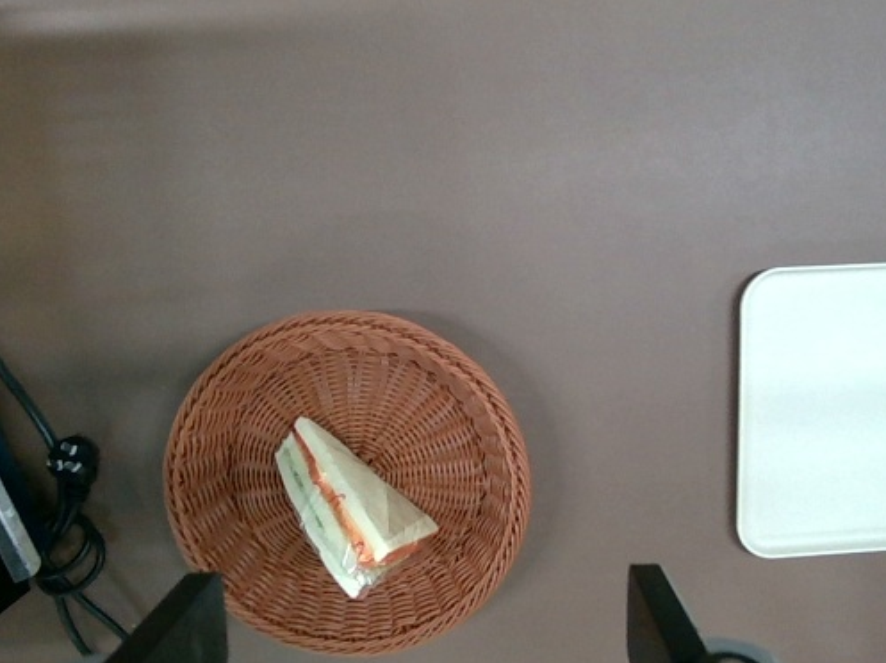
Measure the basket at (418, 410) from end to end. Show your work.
Real span ≈ 29.1 cm
Edges: (166, 482), (528, 482)
Span in pixels = 528 − 166 = 362 px
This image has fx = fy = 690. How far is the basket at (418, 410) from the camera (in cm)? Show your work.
Distance = focal length × real span / span in pixels = 690 × 29.1 / 362 = 55.5 cm
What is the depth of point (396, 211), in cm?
57.6
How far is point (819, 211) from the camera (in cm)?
58.9
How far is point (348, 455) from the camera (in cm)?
56.9
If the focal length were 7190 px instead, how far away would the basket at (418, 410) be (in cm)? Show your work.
Distance = focal length × real span / span in pixels = 7190 × 29.1 / 362 = 578.0 cm
